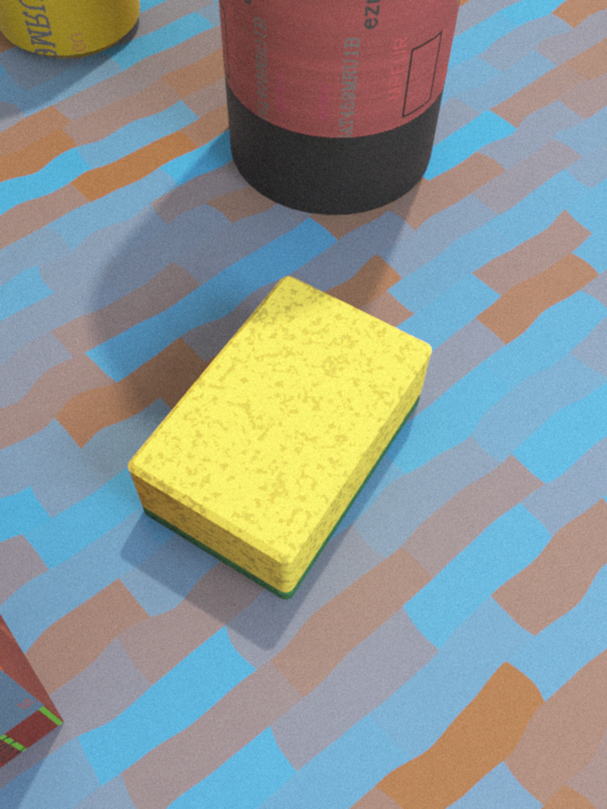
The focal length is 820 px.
camera proximity the spot at pixel (70, 140) vs the sponge at pixel (281, 434):
sponge at pixel (281, 434)
point-to-point distance the sponge at pixel (281, 434)–the spot at pixel (70, 140) (cm):
19.4
the spot at pixel (238, 95) depth value (cm):
31.3
additional distance the spot at pixel (383, 286) beyond the spot at pixel (354, 482) (cm):
6.6
depth at the spot at pixel (542, 309) (cm):
31.4
nearer to lens (the spot at pixel (236, 146) / the spot at pixel (387, 447)):
spot at pixel (387, 447)
